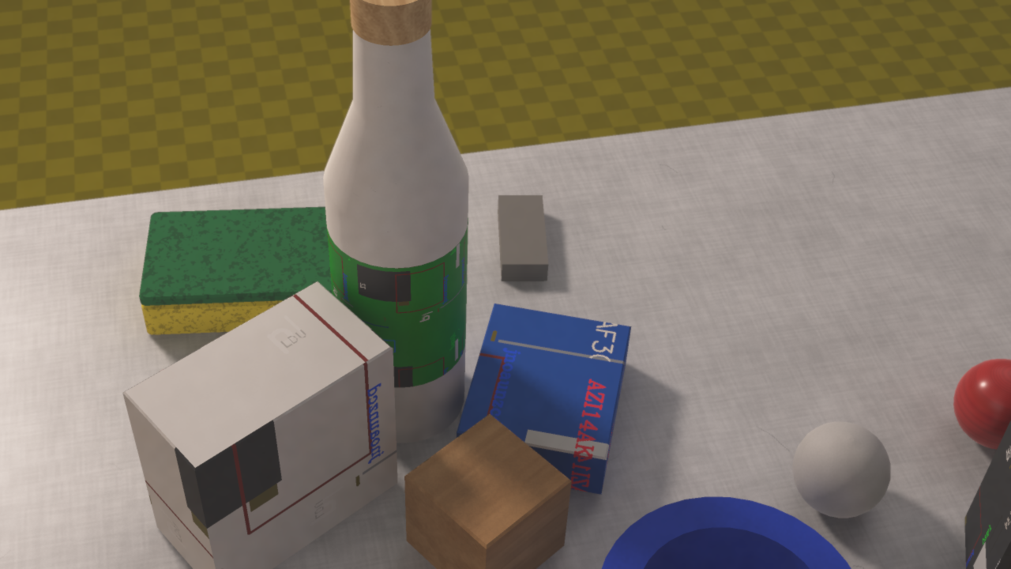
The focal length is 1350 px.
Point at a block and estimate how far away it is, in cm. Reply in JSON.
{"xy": [486, 503], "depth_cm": 55.0}
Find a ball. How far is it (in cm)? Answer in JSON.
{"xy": [841, 469], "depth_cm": 58.3}
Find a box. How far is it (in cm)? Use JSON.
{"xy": [268, 434], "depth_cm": 52.3}
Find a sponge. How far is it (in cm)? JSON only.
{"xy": [229, 265], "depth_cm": 67.3}
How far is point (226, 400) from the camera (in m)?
0.528
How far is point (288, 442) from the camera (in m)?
0.536
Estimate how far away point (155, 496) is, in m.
0.569
